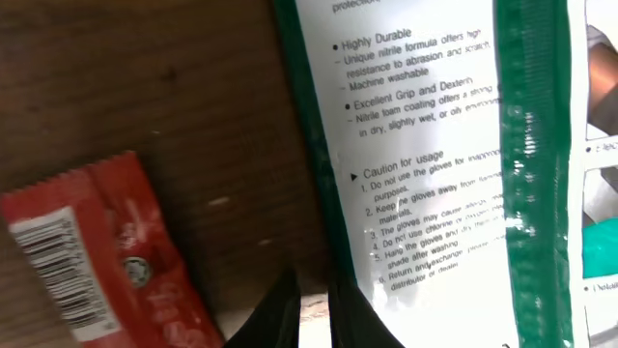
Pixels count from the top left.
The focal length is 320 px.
Distance, please: fingertips to the packet at (87, 227). (Unit: centimetres)
6.1 centimeters.

